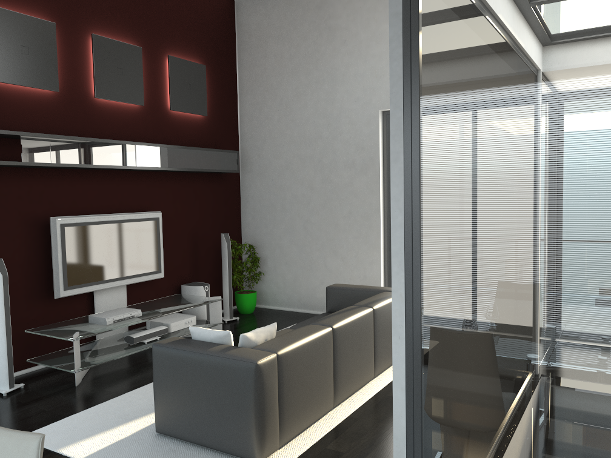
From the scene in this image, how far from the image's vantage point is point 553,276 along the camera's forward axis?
1.69m

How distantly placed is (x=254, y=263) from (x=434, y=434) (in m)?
5.79

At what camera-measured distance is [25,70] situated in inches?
201

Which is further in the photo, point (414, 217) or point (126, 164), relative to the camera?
point (126, 164)

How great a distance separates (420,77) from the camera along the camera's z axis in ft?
6.11

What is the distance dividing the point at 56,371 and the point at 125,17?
12.9 ft

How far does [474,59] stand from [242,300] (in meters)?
6.07

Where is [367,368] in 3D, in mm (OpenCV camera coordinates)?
(534, 1197, 4623)

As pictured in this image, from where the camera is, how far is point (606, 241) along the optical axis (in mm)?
1606

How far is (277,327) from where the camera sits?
22.1ft

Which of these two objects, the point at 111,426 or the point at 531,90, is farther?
the point at 111,426

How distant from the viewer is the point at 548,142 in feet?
5.48

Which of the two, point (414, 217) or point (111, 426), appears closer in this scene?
point (414, 217)

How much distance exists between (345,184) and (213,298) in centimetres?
228

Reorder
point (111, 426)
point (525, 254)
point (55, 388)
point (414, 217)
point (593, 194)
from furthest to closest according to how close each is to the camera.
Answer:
point (55, 388)
point (111, 426)
point (414, 217)
point (525, 254)
point (593, 194)

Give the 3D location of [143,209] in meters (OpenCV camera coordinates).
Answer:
(-1.94, -0.24, 6.44)

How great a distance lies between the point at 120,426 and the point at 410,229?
3.00 meters

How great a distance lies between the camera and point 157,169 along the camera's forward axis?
6209mm

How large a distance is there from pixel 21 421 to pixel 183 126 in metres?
4.07

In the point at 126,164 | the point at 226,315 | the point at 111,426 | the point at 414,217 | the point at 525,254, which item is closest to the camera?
the point at 525,254

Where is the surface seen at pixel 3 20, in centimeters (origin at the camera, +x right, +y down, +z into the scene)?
(-276, -191, 492)

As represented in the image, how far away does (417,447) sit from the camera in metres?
1.96

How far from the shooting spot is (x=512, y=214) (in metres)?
1.74
